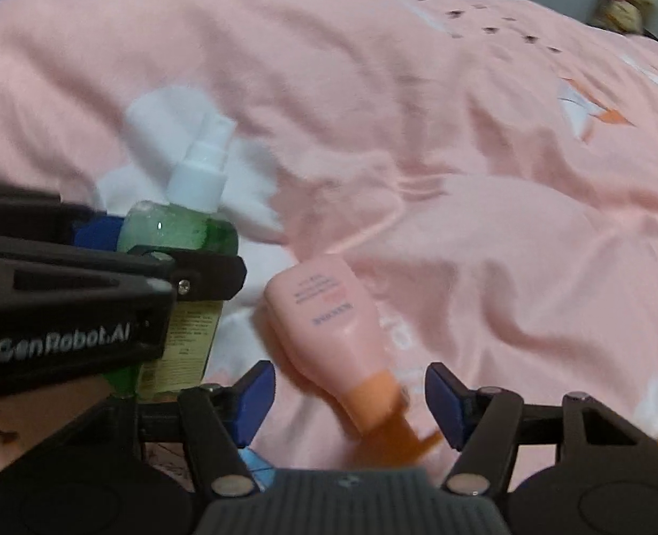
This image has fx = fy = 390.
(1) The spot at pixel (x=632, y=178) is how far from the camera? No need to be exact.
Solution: 26 centimetres.
